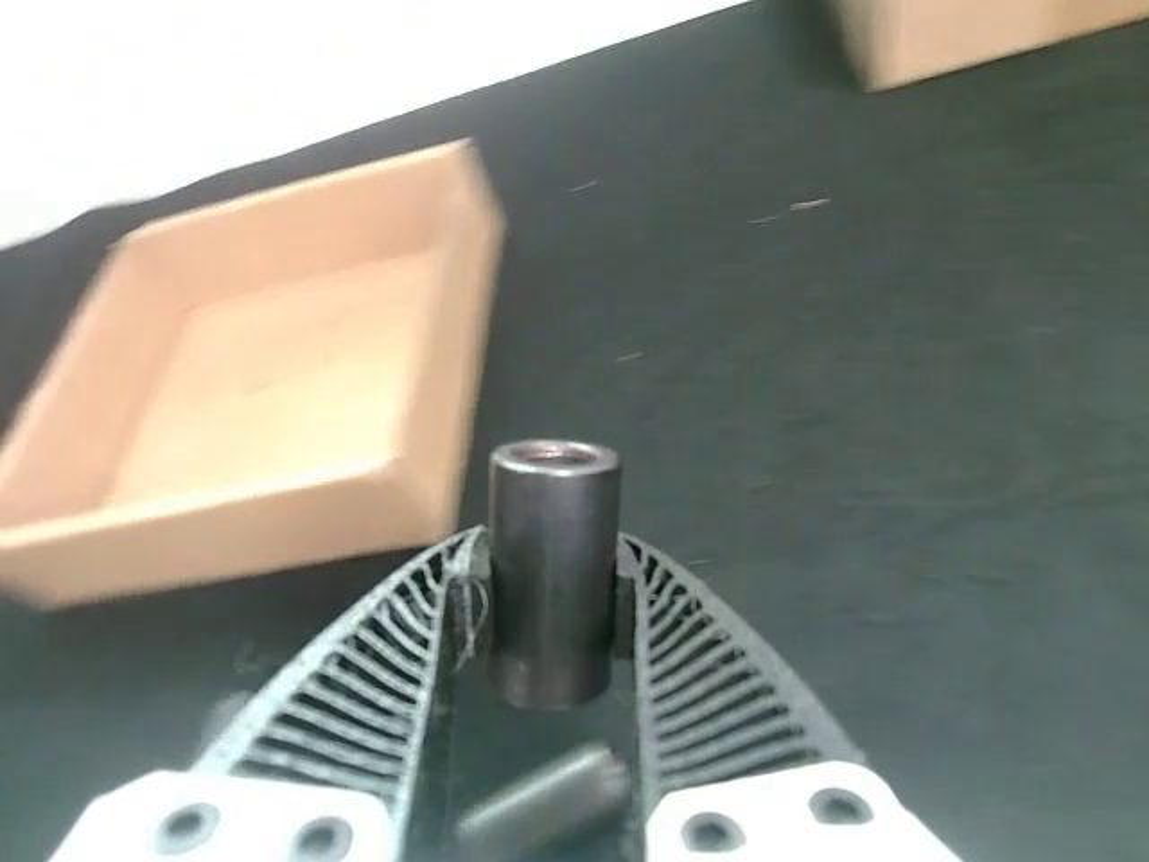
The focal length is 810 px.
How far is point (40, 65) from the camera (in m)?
0.445
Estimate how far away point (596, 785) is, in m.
0.194
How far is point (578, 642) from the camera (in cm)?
12.1
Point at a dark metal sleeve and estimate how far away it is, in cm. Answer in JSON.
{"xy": [552, 571], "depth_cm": 11.8}
